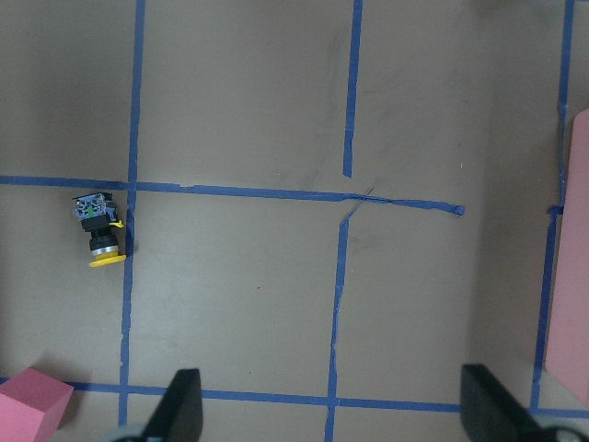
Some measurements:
Along its own axes, the gripper should go toward the pink cube at (x=33, y=398) by 29.6 centimetres to the left and 16.0 centimetres down.
Counting only the direction the gripper points, the pink cube at (x=33, y=398) is ahead of the jaw tips by 27.6 centimetres.
